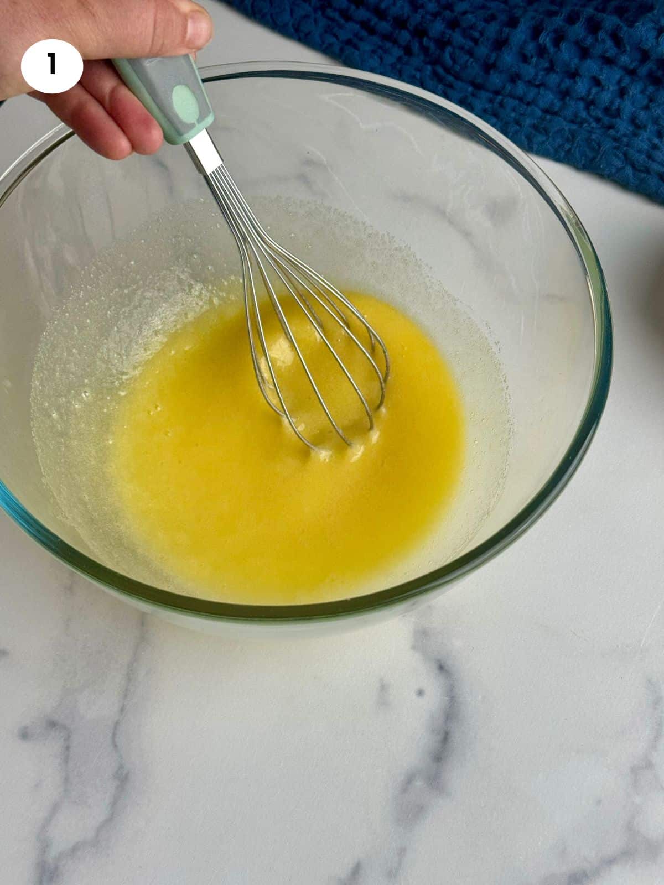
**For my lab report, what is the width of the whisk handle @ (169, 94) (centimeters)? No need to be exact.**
2 cm

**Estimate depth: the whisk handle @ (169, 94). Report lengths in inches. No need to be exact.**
19 in

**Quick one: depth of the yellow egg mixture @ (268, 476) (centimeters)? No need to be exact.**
56 cm

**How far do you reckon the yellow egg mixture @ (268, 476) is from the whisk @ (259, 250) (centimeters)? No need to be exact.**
10 cm

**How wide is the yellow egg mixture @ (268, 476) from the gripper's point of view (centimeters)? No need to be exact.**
14 cm

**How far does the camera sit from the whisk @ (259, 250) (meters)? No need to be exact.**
0.59 m

